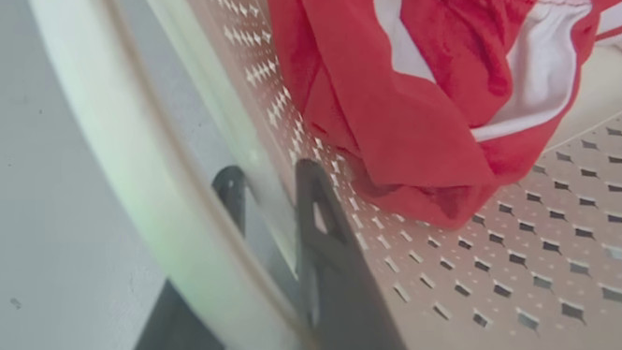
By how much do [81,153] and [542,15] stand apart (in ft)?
1.41

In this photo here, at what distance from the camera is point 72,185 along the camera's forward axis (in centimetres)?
45.9

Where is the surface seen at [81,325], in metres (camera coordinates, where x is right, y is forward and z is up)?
(-0.223, 0.440, -0.147)

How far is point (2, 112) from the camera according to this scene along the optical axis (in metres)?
0.44

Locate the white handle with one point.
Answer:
(89, 84)

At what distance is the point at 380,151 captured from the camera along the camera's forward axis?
0.563ft

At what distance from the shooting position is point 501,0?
173 mm

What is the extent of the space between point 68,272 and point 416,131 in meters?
0.42

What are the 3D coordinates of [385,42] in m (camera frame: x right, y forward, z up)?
(0.026, 0.160, 0.047)

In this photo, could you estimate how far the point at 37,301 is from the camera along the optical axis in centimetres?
47.3

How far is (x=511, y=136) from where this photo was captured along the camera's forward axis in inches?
7.68

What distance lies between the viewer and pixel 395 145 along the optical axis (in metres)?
0.17

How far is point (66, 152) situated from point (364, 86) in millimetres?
395

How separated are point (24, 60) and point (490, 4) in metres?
0.44

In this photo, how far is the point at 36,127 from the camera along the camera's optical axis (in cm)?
44.6
